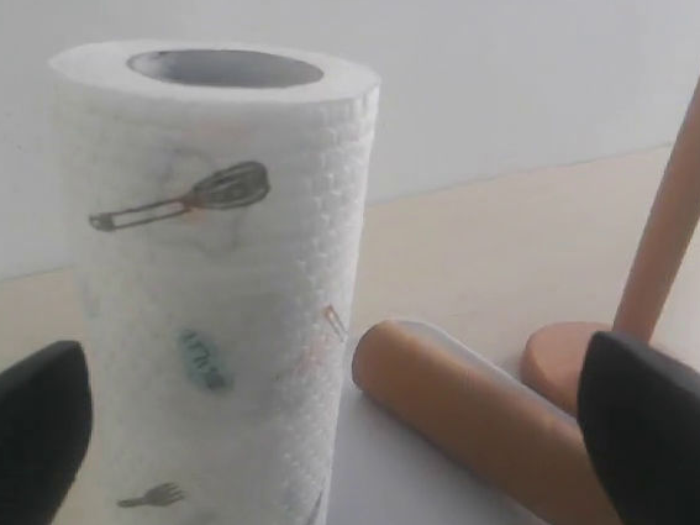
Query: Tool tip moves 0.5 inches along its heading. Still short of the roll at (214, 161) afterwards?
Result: yes
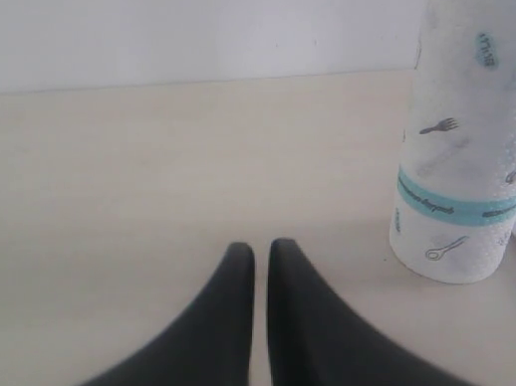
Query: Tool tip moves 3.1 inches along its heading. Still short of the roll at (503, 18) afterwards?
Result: yes
